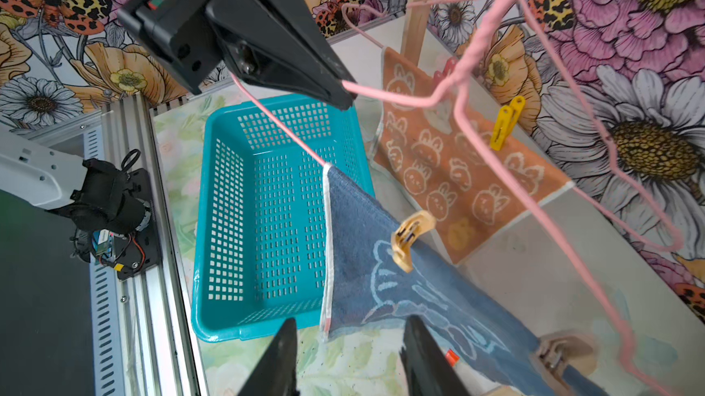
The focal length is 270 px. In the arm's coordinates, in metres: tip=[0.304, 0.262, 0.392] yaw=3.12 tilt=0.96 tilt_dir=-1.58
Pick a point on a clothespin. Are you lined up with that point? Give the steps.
Clothespin: at (509, 113)
Where the gripper would land if it went straight down: (357, 331)
Offset right in the image ≈ 0.148 m
Offset up in the image ≈ 0.172 m
Image right, in the arm's axes = (cos(yaw), sin(yaw)) = (cos(3.12), sin(3.12)) = (-1.000, 0.022)
Image up, in the arm's axes = (-sin(yaw), cos(yaw)) = (-0.022, -1.000)
Move = offset right × image right + offset up × image up = 0.148 × (-1.000, 0.022) + 0.172 × (-0.022, -1.000) = (-0.152, -0.169) m
Target = tip + move = (0.304, 0.262) + (-0.152, -0.169) = (0.152, 0.093) m
Distance to move = √((-0.152)² + (-0.169)²) = 0.227 m
Lined up (within 0.02 m)? 0.227 ≥ 0.02, so no
